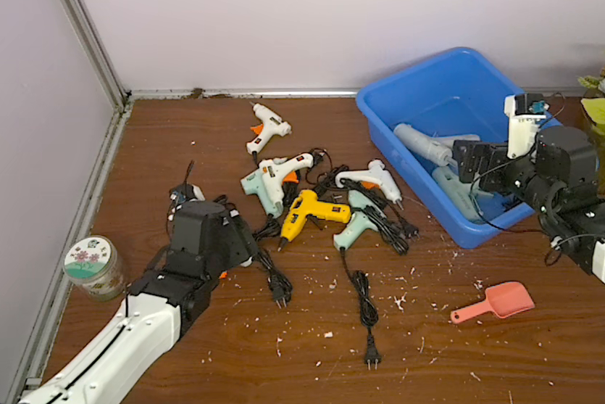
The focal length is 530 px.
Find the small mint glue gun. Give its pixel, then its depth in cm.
(361, 221), 99.7 cm
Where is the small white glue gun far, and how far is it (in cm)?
(272, 124), 117.2 cm
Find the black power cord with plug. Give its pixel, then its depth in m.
(369, 313), 0.897 m
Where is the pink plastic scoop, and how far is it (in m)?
(511, 297), 0.912 m
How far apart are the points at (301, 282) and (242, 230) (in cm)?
19.8
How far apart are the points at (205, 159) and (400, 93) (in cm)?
43.9
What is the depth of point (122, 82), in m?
1.271
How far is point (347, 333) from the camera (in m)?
0.887
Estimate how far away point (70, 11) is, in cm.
105.9
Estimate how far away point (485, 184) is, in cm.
75.1
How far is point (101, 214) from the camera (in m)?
1.055
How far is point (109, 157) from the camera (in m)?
1.171
